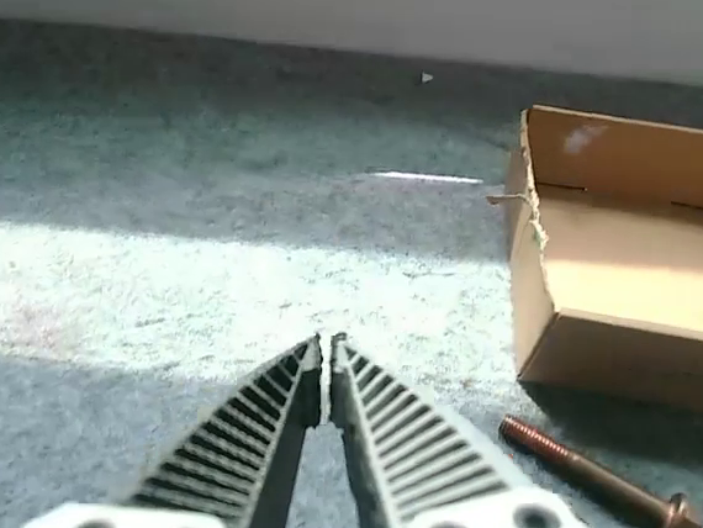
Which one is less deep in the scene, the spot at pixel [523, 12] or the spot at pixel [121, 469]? The spot at pixel [121, 469]
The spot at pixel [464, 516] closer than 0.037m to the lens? No
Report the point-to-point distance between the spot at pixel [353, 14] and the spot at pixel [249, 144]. Roughly 0.153m
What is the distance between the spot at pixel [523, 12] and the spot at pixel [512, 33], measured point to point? Roughly 0.017m
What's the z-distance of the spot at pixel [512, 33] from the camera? Roughly 0.435m
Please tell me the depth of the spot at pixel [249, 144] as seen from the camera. Roughly 0.353m
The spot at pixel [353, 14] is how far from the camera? Roughly 0.428m
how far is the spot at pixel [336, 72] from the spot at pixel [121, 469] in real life Roughly 0.321m
